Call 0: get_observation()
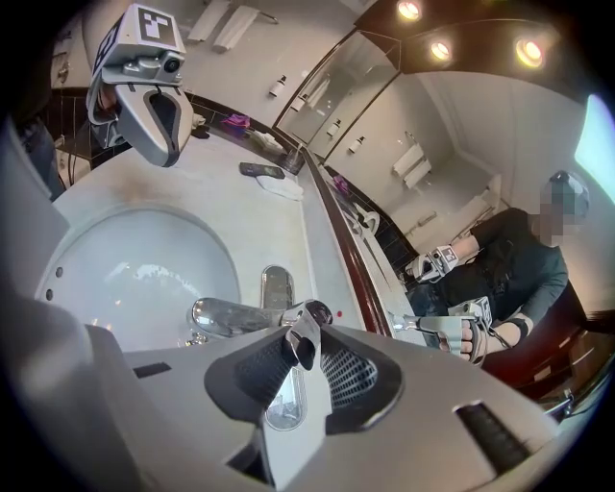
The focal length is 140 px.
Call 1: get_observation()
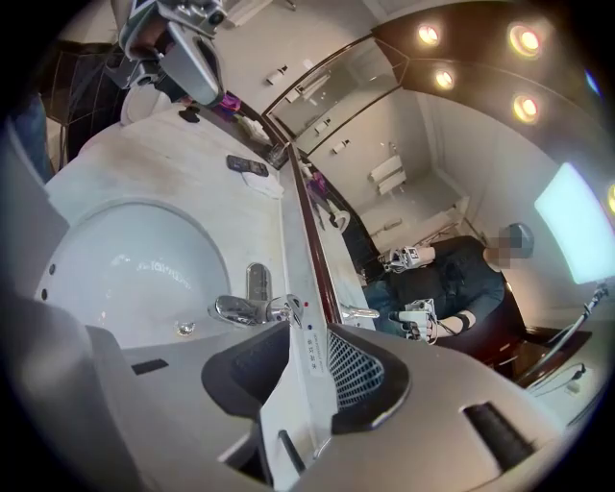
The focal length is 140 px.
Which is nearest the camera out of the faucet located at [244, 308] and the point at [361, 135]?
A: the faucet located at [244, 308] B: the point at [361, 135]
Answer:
A: the faucet located at [244, 308]
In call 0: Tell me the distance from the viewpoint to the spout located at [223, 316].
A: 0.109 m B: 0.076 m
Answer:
A: 0.109 m
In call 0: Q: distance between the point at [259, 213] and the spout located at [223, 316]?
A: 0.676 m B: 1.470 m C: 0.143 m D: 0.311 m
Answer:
D: 0.311 m
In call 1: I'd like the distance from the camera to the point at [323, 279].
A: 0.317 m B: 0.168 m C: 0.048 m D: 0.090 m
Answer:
A: 0.317 m
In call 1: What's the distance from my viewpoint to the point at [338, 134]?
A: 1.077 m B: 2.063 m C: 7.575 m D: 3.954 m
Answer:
A: 1.077 m
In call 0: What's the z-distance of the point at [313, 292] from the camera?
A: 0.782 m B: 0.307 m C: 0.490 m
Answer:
B: 0.307 m
